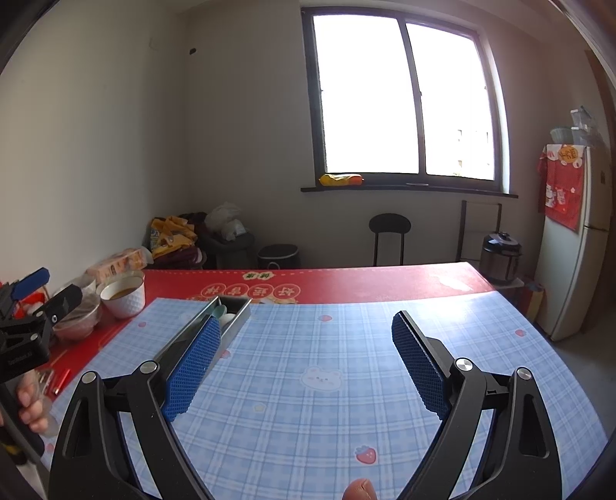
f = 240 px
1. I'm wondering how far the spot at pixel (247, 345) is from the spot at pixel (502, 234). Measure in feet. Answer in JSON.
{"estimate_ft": 4.8}
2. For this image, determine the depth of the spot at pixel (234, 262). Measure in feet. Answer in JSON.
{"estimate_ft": 4.7}
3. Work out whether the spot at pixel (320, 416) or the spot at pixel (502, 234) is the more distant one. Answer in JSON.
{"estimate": "spot at pixel (502, 234)"}
